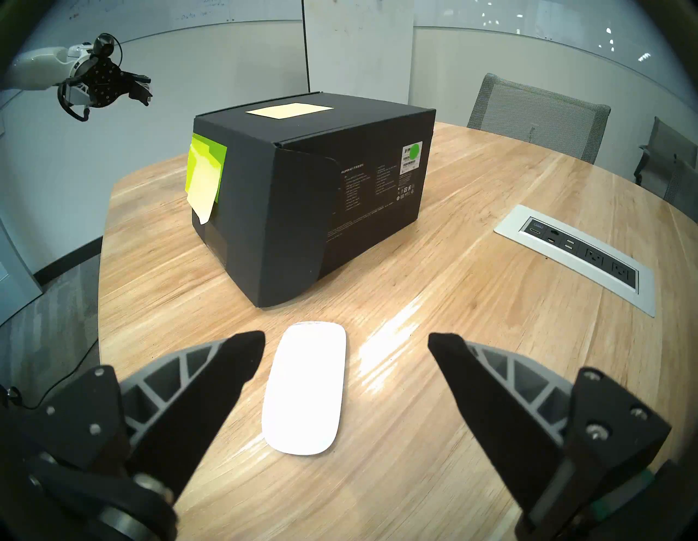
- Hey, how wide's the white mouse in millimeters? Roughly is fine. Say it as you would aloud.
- Fifty-nine millimetres
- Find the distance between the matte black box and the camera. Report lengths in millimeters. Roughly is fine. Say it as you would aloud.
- Two hundred sixteen millimetres
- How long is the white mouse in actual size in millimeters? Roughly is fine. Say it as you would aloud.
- One hundred nine millimetres
